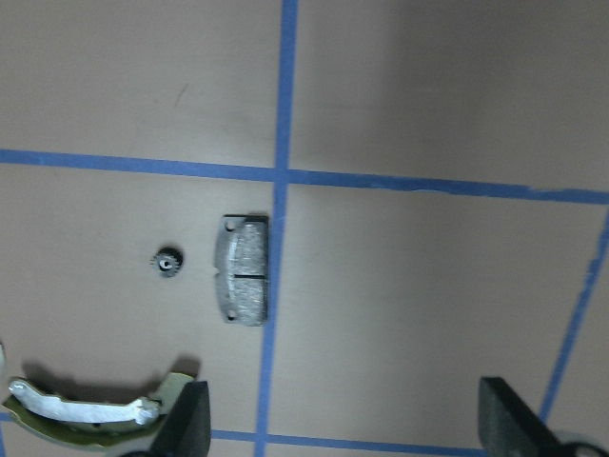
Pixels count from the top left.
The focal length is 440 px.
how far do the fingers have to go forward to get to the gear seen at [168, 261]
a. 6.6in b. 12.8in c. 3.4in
a. 6.6in
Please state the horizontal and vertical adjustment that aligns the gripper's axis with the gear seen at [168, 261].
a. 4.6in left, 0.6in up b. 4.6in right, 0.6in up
a. 4.6in left, 0.6in up
